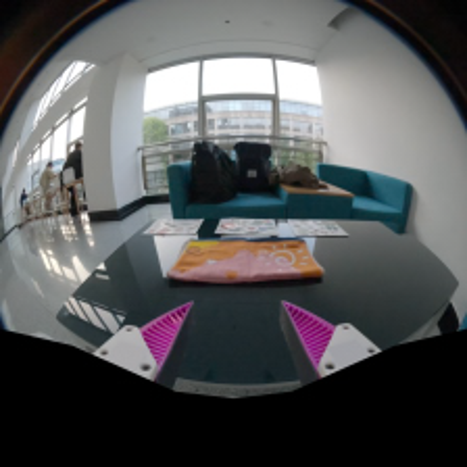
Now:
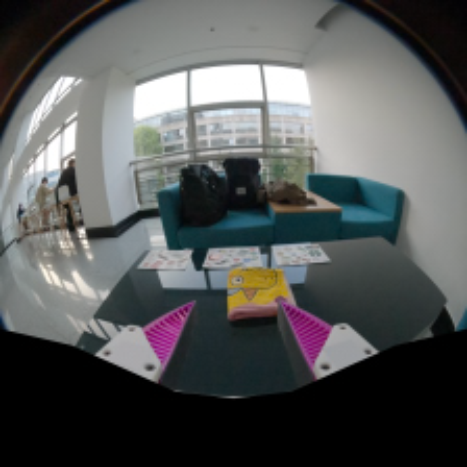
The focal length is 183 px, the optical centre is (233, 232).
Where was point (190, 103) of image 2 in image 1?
[202, 92]
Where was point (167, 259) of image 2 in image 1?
[176, 226]
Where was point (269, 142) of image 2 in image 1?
[279, 136]
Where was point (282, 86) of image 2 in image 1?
[293, 81]
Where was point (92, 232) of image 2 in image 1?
[96, 215]
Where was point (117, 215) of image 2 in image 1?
[122, 199]
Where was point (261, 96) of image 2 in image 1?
[273, 90]
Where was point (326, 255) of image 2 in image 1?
[343, 230]
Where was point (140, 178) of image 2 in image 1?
[148, 163]
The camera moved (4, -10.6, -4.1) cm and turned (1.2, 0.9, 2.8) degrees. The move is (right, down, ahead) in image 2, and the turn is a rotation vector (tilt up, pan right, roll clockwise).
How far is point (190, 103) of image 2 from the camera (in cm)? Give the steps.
Same point in image 1: (202, 92)
Lens distortion: too large to triangulate
Estimated depth ≈ 252.4 cm
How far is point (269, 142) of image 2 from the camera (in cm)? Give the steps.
Same point in image 1: (279, 136)
Lens distortion: too large to triangulate
Estimated depth ≈ 275.0 cm
